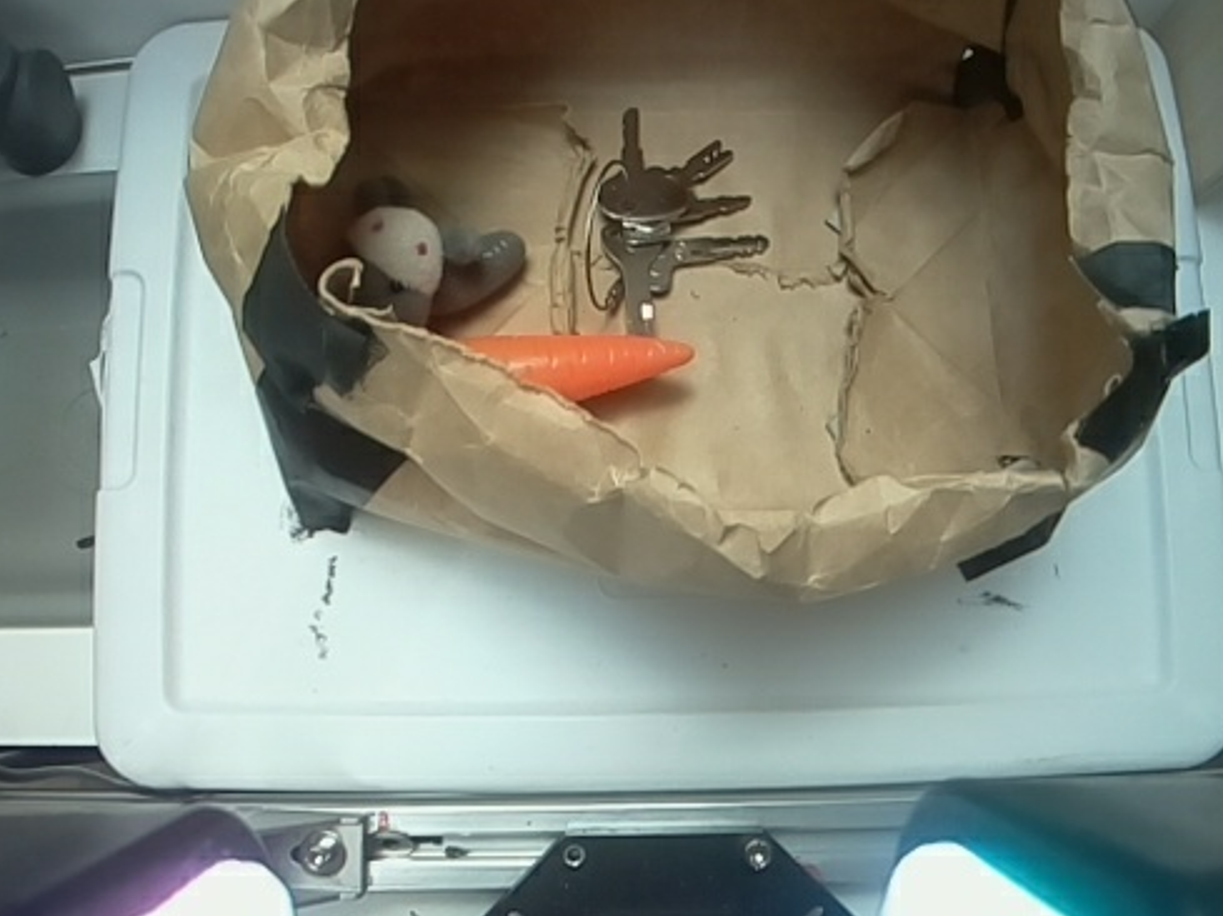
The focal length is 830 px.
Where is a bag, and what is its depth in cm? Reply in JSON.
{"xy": [954, 341], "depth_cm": 29.2}
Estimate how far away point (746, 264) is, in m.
0.298
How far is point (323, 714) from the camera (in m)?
0.285
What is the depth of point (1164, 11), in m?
0.289
